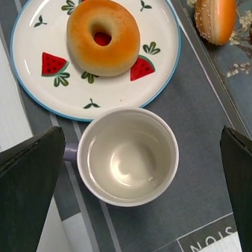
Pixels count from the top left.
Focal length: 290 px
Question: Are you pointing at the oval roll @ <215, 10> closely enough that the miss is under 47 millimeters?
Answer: No

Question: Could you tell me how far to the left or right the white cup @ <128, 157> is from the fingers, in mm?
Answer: 23 millimeters left

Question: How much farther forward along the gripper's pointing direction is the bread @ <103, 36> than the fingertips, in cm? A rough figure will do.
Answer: 20 centimeters

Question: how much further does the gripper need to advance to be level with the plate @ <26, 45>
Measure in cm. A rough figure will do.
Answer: 20 centimeters

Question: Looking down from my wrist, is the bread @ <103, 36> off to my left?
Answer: Yes

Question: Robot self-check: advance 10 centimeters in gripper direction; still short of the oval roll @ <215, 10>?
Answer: Yes

